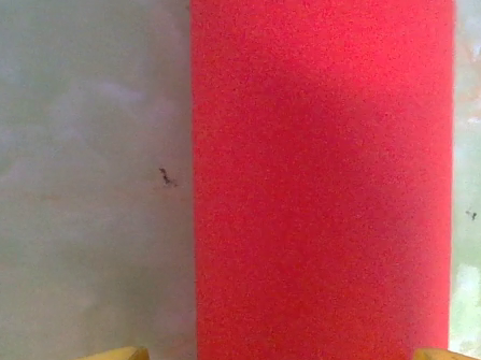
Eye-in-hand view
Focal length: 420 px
Input: Lateral offset, tool tip to the red sheet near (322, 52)? Roughly is fine.
Output: Just about 9 millimetres right.
Input: If the hand keeps moving straight where it points, how far until the fingertips are level with the red sheet? Roughly is fine.
Output: 29 millimetres more.
